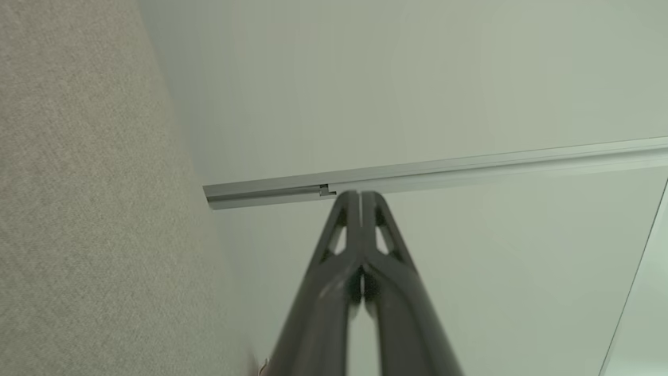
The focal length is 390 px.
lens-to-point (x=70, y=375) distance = 0.207 metres
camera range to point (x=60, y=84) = 0.211 metres
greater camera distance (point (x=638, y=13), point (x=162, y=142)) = Point (x=638, y=13)
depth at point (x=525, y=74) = 0.507 metres
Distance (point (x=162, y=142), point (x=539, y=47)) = 0.467 metres
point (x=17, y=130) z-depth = 0.183 metres
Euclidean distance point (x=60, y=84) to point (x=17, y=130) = 0.040 metres
